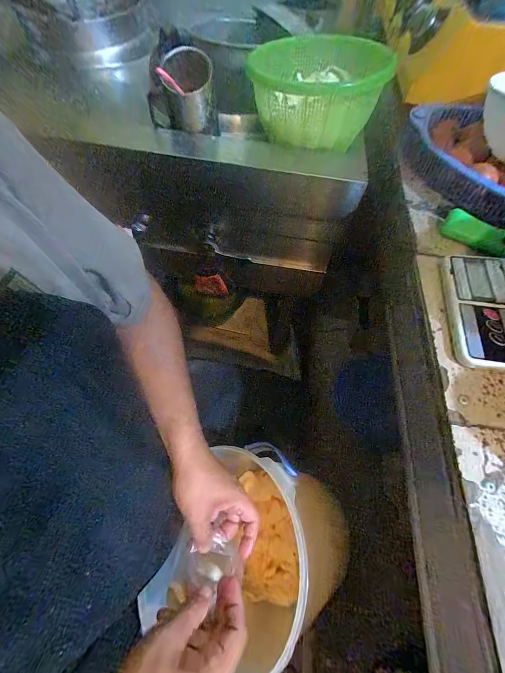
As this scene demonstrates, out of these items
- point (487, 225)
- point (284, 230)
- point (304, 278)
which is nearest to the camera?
point (487, 225)

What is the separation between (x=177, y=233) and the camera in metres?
0.584

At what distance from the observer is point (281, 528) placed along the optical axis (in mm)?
530

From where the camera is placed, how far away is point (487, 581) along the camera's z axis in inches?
7.82

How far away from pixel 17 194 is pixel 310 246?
0.490 m

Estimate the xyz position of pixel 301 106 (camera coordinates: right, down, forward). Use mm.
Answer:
(71, -333, 389)

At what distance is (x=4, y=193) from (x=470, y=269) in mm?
448

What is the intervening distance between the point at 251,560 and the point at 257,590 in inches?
1.70

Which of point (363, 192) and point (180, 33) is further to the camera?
point (180, 33)

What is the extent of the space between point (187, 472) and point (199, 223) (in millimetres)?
462

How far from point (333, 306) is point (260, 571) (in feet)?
1.910

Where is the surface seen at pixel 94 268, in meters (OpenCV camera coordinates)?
(-0.147, -0.064, 0.251)

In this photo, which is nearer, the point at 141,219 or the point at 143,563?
the point at 143,563

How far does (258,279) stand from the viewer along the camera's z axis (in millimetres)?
677

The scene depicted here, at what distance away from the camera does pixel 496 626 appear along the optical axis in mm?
188

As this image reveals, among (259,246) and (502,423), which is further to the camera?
(259,246)

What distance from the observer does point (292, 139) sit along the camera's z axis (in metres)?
0.476

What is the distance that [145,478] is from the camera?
31.1 cm

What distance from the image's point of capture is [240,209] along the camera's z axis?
51.2 centimetres

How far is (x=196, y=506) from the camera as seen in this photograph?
0.296 m

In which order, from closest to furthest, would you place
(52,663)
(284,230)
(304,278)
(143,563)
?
(52,663)
(143,563)
(284,230)
(304,278)

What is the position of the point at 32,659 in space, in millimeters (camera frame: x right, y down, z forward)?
(-164, 240, 199)

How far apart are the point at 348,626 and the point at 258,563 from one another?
0.635 feet
